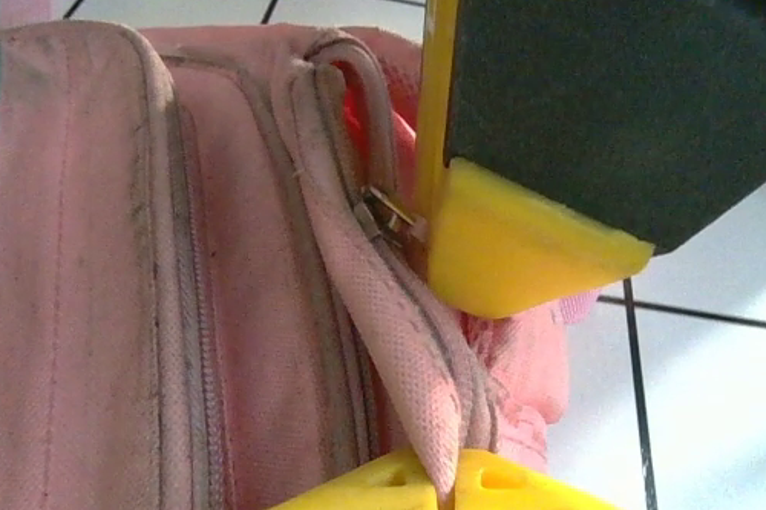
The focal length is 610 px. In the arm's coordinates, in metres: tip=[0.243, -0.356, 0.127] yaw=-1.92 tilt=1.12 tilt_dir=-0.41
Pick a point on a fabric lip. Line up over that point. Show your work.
Fabric lip: at (431, 397)
Going straight down, the gripper lands at: (436, 482)
Gap right in the picture: about -0.003 m
Gap up in the picture: about 0.006 m
Picture right, in the arm's axes = (cos(yaw), sin(yaw)) = (cos(-1.92), sin(-1.92)) = (-0.342, -0.940)
Picture up, in the arm's axes = (-sin(yaw), cos(yaw)) = (0.940, -0.342)
Move = gap right * picture right + gap up * picture up = -0.003 * (-0.342, -0.940) + 0.006 * (0.940, -0.342) = (0.007, 0.001) m
Goal = tip + move = (0.243, -0.356) + (0.007, 0.001) = (0.250, -0.355) m
Distance to move = sqrt(0.007^2 + 0.001^2) = 0.007 m
Already lined up (within 0.02 m)? 0.007 < 0.02, so yes
